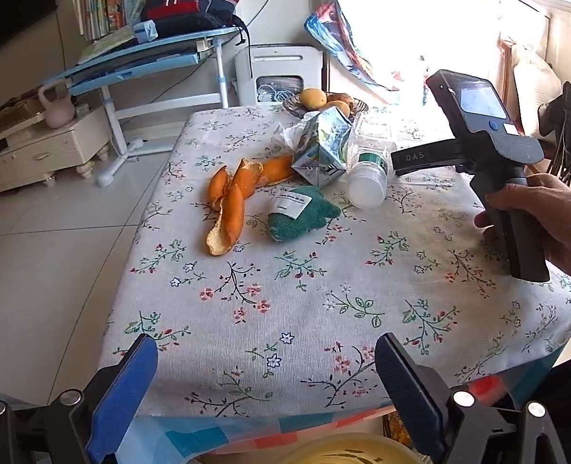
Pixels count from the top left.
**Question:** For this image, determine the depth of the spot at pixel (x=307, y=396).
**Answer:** 17.0 cm.

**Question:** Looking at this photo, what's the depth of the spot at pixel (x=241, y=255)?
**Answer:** 24.1 cm.

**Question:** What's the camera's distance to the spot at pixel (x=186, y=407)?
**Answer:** 16.9 cm.

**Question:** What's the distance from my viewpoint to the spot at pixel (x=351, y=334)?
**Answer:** 18.2 cm.

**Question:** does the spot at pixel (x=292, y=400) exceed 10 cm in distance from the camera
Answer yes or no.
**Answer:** Yes.

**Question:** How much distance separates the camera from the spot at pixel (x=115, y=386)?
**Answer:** 6.8 cm.

